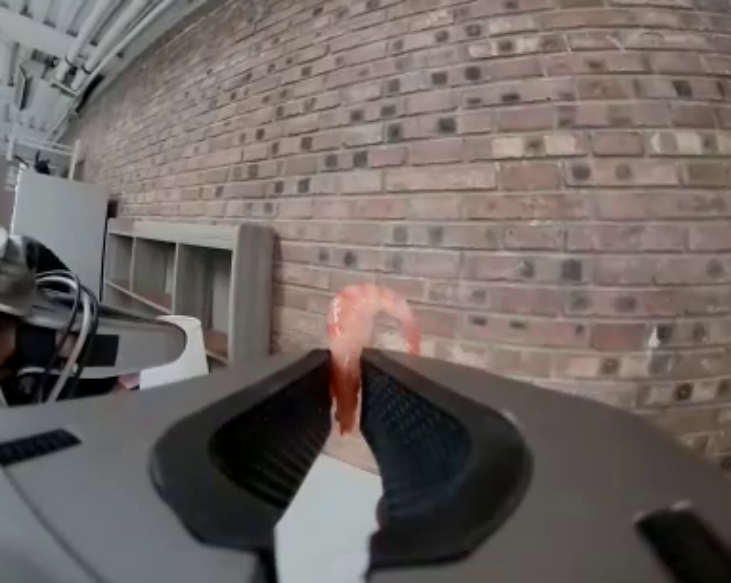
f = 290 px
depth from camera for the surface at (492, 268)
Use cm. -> ~53.6 cm
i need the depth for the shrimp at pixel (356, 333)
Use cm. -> ~12.7 cm
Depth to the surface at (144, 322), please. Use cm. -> ~15.3 cm
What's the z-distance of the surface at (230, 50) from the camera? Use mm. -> ~798 mm
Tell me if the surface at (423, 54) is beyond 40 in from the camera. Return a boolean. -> false
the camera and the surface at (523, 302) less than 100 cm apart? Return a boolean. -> true
